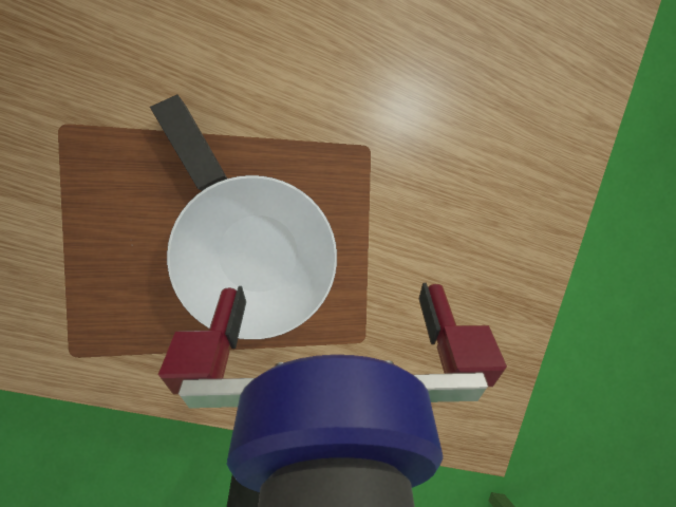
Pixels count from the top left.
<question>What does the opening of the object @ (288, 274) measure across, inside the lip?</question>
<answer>17.9 centimeters</answer>
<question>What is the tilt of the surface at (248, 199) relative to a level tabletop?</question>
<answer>49 degrees</answer>
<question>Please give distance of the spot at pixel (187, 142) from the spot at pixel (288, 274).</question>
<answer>20.0 centimeters</answer>
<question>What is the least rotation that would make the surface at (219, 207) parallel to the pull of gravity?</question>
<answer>37 degrees</answer>
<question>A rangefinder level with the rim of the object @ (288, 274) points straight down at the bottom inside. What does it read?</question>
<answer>6.9 centimeters</answer>
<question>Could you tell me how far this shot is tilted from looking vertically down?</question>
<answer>12 degrees</answer>
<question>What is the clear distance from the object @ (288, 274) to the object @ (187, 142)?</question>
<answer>1.8 centimeters</answer>
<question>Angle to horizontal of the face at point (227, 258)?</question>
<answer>0 degrees</answer>
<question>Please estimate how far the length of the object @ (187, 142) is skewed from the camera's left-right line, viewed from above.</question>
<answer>62 degrees</answer>
